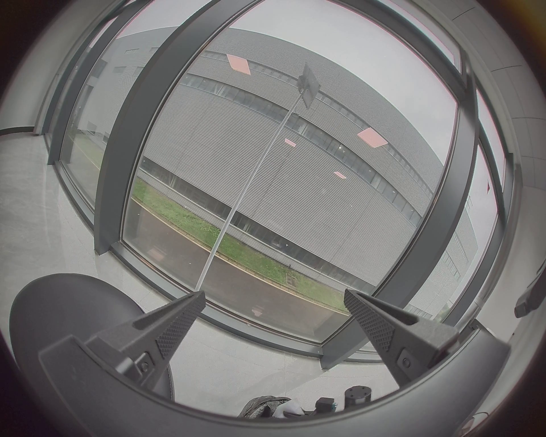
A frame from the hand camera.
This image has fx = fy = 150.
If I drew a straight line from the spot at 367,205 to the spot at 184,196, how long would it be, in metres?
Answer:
0.790
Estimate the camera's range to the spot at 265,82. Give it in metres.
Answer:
0.464
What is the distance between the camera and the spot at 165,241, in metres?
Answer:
0.623
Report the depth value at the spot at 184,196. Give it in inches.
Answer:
22.6
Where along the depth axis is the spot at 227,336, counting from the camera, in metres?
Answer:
0.607
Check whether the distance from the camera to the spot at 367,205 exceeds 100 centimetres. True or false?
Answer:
false
